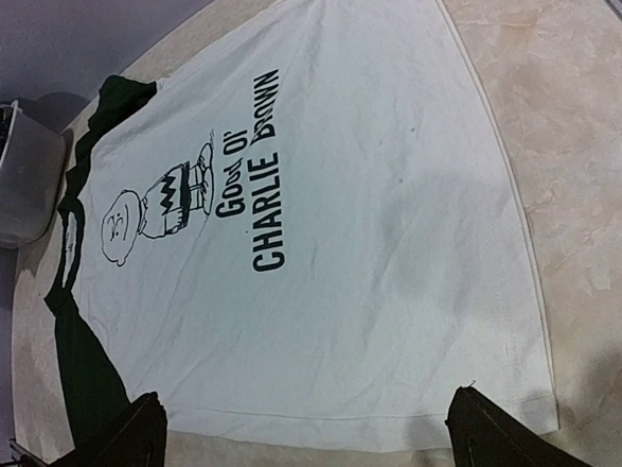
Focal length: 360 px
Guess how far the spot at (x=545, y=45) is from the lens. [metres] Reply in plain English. The depth of the spot at (x=545, y=45) is 0.22 m.
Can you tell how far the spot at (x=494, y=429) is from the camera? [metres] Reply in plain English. The distance between the lens and the spot at (x=494, y=429) is 0.07 m.
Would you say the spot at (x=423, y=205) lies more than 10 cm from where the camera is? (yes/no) Yes.
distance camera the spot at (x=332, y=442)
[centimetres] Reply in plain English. The spot at (x=332, y=442) sits 23 cm from the camera.
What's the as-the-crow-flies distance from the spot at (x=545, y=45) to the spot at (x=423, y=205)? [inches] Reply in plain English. In the real scene, the spot at (x=545, y=45) and the spot at (x=423, y=205) are separated by 7 in, point to point.
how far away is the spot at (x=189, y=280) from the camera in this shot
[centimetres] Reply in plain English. From where the picture was taken, the spot at (x=189, y=280) is about 33 cm away.
